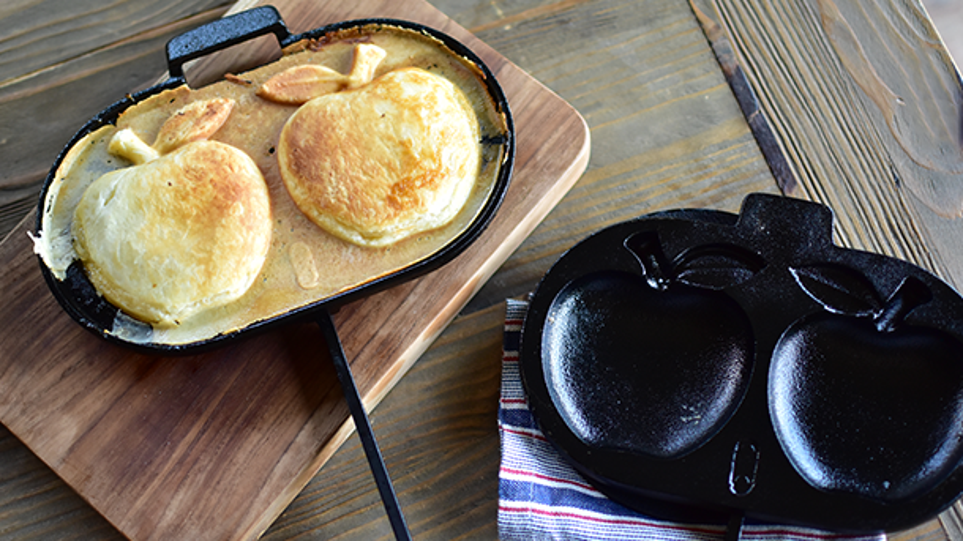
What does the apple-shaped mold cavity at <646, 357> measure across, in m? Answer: about 0.098 m
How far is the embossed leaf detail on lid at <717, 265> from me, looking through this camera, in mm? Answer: about 442 mm
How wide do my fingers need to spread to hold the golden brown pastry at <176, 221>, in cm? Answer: about 10.2 cm
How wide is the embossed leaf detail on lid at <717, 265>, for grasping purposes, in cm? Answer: about 2.1 cm
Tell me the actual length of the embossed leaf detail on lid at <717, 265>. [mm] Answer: about 42 mm
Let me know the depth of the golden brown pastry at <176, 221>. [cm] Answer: about 40.2 cm
